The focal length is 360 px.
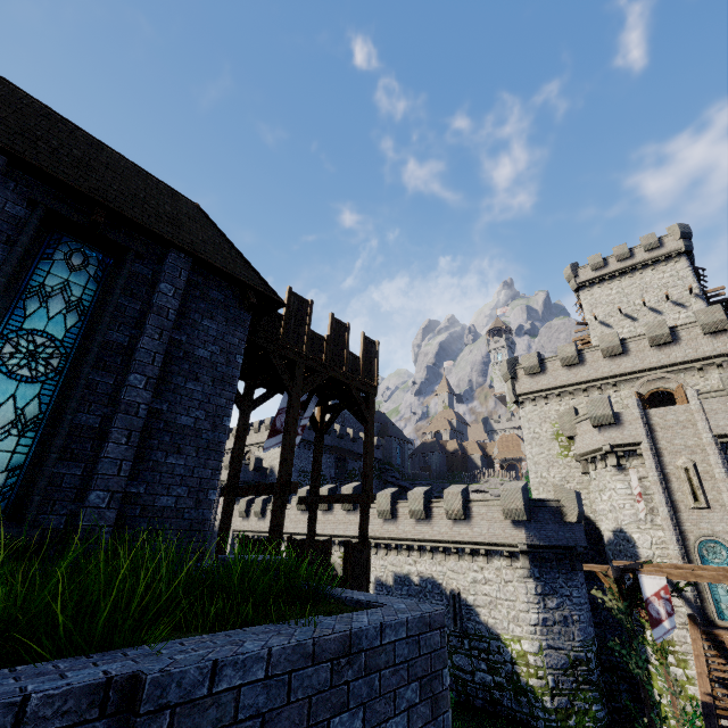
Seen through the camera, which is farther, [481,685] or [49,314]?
[481,685]

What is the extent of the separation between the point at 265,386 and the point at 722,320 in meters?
29.9

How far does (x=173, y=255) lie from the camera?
745 cm

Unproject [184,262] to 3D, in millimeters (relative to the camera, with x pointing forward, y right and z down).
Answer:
(7605, -3743, -2127)

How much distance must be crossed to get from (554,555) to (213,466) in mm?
22332

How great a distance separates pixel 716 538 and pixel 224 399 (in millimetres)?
26157

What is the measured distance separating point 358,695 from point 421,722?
3.42 ft

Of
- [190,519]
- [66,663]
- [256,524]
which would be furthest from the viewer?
[256,524]

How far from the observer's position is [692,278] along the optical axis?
119 feet

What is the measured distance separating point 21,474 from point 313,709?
5.34 metres

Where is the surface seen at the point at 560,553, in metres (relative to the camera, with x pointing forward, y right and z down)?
(21.44, 11.56, 11.15)

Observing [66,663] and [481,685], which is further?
[481,685]

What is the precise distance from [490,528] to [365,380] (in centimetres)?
1494

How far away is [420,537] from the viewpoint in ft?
84.6

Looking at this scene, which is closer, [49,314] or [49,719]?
[49,719]

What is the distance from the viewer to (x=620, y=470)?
916 inches

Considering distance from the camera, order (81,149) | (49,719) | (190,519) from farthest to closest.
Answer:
(81,149)
(190,519)
(49,719)

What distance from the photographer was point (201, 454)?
24.0 feet

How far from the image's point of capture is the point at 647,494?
72.1ft

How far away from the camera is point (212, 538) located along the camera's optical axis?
47.7 m

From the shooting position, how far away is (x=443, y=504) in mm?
25516

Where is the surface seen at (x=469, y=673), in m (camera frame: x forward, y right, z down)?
(21.44, 6.20, 18.26)

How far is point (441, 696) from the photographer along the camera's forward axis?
3938 mm
